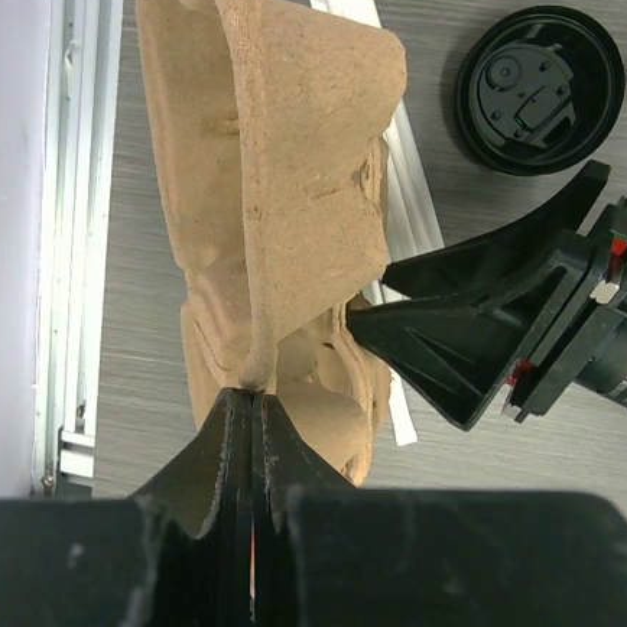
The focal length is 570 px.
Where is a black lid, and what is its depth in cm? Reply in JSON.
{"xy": [542, 80], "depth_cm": 32.9}
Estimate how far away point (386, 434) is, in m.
0.420
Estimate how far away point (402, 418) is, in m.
0.413
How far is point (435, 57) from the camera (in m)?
0.348
